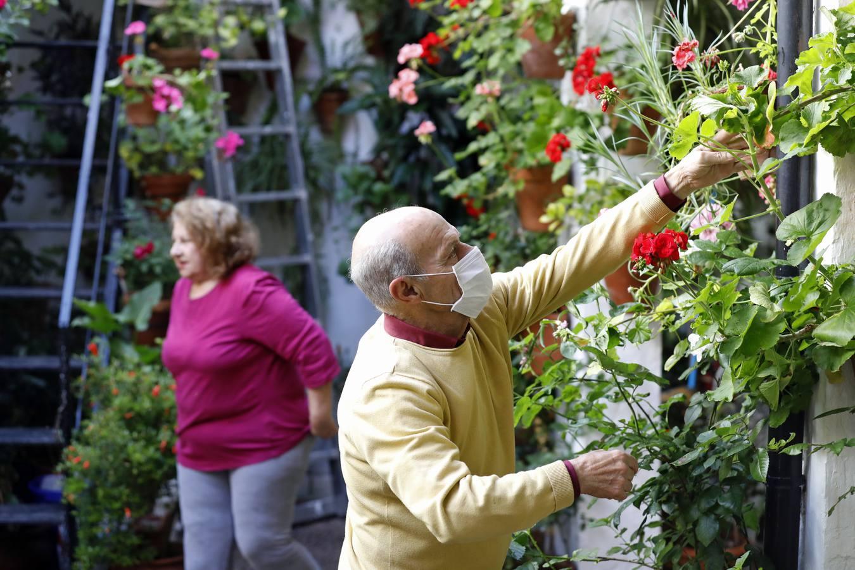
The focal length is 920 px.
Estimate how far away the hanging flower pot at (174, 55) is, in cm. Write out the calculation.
Opposite edges: (149, 53), (201, 59)
True size ≈ 27.1 cm
Size in the image = √((201 - 149)² + (59 - 53)²) = 52 px
Depth = focal length × true size / size in the image = 920 × 27.1 / 52 = 479.5 cm
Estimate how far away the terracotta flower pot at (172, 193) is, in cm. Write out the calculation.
Opposite edges: (140, 180), (193, 180)
True size ≈ 26.1 cm
Size in the image = 193 - 140 = 53 px
Depth = focal length × true size / size in the image = 920 × 26.1 / 53 = 453.1 cm
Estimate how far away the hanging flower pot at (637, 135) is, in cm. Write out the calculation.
Opposite edges: (650, 106), (626, 156)
True size ≈ 16.4 cm
Size in the image = √((650 - 626)² + (156 - 106)²) = 55 px
Depth = focal length × true size / size in the image = 920 × 16.4 / 55 = 274.3 cm
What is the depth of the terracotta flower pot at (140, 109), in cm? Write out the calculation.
Opposite edges: (125, 112), (157, 112)
True size ≈ 15.5 cm
Size in the image = 157 - 125 = 32 px
Depth = focal length × true size / size in the image = 920 × 15.5 / 32 = 445.6 cm
